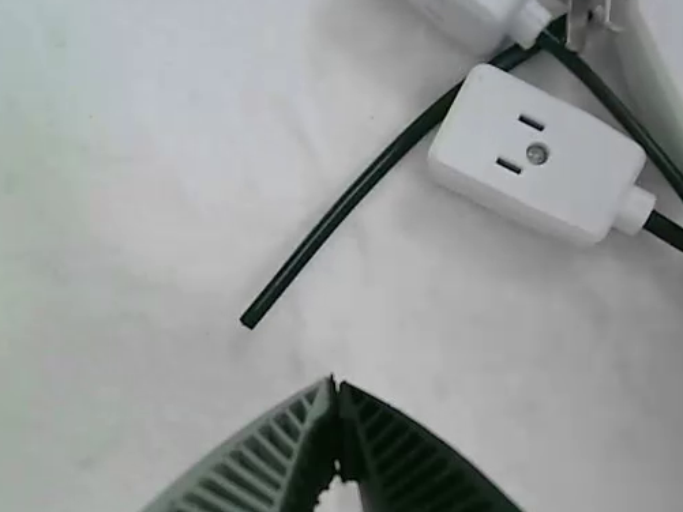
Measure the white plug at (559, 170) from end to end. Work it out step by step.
True span ≈ 5.3 cm
Endpoints: (447, 116), (648, 214)
Span in pixels = √((648 − 447)² + (214 − 116)²) = 224 px
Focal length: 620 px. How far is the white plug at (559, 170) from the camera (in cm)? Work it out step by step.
Distance = focal length × true span / span in pixels = 620 × 5.3 / 224 = 14.7 cm
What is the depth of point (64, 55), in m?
0.169
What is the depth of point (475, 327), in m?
0.159
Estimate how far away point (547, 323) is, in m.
0.157
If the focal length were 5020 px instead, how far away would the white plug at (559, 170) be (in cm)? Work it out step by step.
Distance = focal length × true span / span in pixels = 5020 × 5.3 / 224 = 118.8 cm
